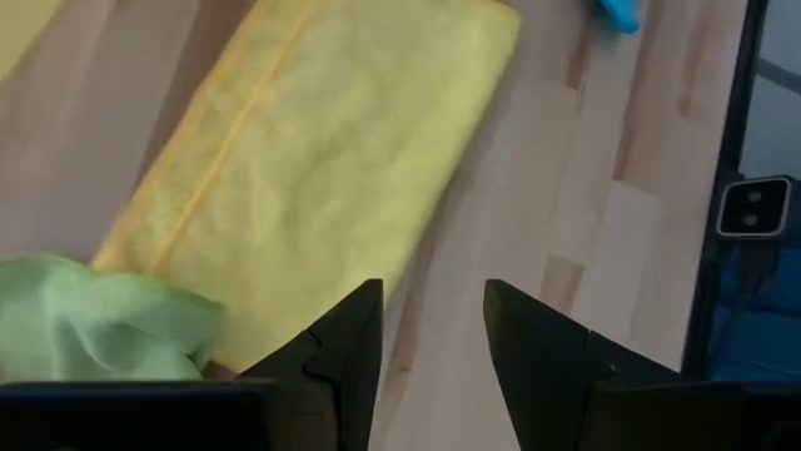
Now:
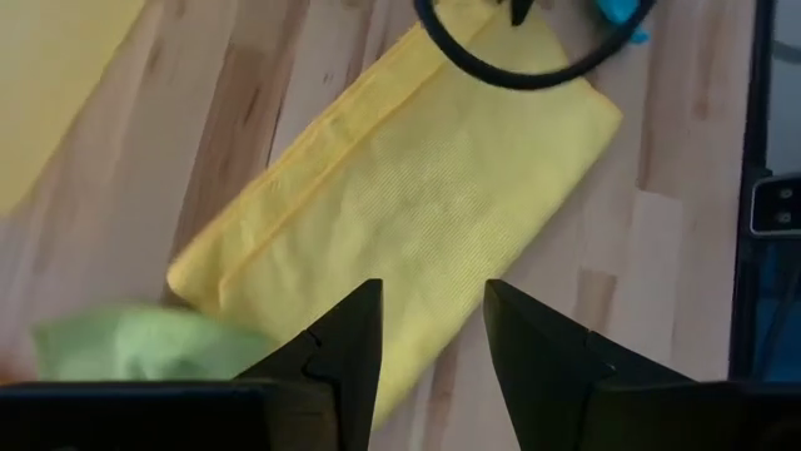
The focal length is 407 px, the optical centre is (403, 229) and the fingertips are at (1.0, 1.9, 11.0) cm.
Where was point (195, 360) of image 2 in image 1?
[132, 323]
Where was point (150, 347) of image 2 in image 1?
[84, 308]
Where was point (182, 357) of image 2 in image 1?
[120, 320]
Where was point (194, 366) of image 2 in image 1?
[131, 330]
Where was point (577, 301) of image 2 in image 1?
[543, 285]
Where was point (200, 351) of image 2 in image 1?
[139, 314]
